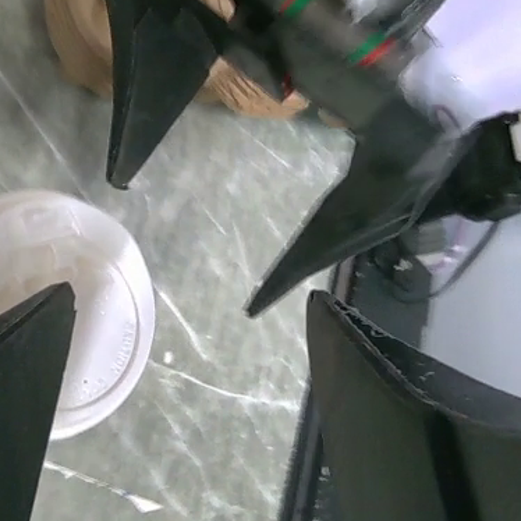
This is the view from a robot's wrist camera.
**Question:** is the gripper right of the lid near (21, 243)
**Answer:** Yes

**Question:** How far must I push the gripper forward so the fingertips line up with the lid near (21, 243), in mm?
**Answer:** Around 31 mm

